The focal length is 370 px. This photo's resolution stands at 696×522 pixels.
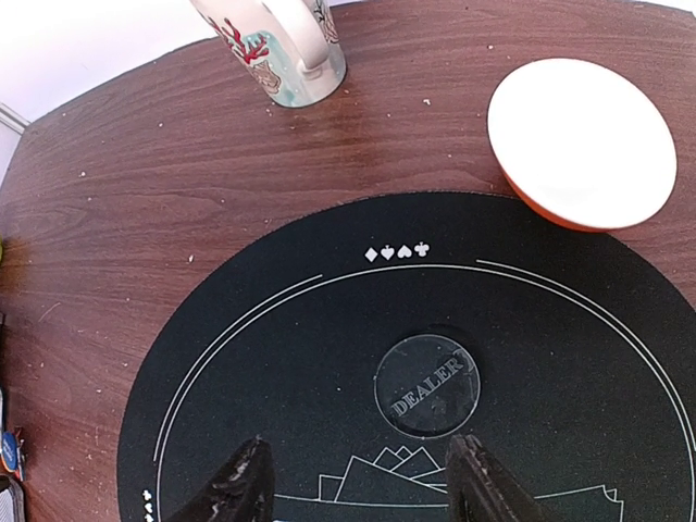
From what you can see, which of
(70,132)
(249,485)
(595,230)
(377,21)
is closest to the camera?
(249,485)

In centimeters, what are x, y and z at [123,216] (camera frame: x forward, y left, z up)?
(32.0, 23.0, 4.1)

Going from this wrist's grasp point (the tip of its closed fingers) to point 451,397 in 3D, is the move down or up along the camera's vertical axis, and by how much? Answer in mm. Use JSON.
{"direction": "down", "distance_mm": 24}

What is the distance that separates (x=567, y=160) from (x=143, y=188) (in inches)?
14.17

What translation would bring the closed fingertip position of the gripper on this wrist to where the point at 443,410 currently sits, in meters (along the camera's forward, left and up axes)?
(0.101, -0.049, -0.031)

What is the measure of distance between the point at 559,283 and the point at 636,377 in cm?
7.9

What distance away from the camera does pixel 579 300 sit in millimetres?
194

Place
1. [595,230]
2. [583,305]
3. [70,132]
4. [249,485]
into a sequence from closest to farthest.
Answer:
[249,485]
[595,230]
[583,305]
[70,132]

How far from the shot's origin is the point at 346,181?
0.262 meters

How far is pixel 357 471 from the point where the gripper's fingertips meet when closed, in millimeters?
129

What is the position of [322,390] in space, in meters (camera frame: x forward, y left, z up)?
(0.219, 0.019, -0.082)

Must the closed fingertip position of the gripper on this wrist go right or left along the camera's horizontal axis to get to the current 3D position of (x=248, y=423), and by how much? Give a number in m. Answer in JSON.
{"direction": "left", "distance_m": 0.071}

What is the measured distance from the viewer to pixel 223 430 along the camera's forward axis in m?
0.227

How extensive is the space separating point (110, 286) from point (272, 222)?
7.12 inches

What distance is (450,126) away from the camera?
25.4 cm

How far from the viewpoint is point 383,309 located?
8.86 inches

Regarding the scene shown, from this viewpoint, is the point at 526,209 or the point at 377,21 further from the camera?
the point at 377,21

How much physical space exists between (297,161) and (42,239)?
37.3 cm

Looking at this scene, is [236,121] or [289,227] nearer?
[289,227]

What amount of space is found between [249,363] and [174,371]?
0.227 feet

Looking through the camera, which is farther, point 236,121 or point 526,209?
point 236,121

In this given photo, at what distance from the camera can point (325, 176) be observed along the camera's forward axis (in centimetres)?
26.8

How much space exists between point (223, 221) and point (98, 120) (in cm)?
32.1

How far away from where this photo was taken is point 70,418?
27.0 cm

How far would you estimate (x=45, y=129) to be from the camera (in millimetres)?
468

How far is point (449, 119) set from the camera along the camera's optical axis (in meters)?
0.256

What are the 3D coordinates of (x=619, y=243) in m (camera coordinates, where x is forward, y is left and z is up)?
(0.195, -0.171, 0.010)
